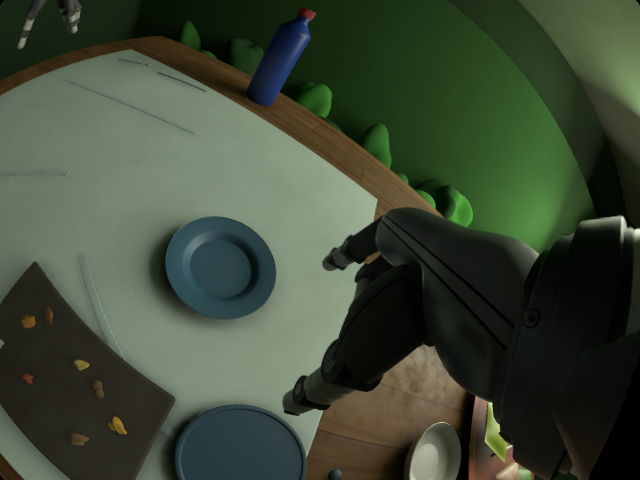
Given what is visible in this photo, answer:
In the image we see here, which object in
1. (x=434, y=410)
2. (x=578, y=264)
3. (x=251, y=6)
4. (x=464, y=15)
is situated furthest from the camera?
(x=251, y=6)

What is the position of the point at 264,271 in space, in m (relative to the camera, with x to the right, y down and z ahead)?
(-0.080, 0.046, 0.339)

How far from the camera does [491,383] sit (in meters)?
0.038

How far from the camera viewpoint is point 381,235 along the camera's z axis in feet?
0.363

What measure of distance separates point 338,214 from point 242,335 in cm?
34.7

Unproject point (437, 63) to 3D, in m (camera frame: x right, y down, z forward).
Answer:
(0.828, -1.244, 1.221)

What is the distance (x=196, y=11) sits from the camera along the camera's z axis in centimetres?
126.7

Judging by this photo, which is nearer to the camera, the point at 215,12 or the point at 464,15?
the point at 464,15

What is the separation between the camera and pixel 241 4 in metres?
1.212

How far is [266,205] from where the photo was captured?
0.438m

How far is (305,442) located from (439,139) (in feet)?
6.381

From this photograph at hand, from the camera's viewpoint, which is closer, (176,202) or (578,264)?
(578,264)

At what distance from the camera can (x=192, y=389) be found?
20.9 cm

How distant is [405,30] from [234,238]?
180.4 centimetres

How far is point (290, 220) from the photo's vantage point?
449mm

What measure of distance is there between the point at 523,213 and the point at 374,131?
159.7 centimetres

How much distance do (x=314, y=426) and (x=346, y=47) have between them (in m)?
1.986

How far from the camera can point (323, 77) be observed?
5.052 feet

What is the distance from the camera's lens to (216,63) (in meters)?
0.767

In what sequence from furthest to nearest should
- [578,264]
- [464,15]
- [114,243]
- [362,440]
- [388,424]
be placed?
[464,15], [388,424], [362,440], [114,243], [578,264]

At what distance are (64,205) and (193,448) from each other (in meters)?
0.376

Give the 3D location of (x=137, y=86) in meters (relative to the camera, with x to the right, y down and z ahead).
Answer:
(-0.505, -0.425, 0.427)

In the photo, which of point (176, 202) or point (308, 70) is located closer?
point (176, 202)
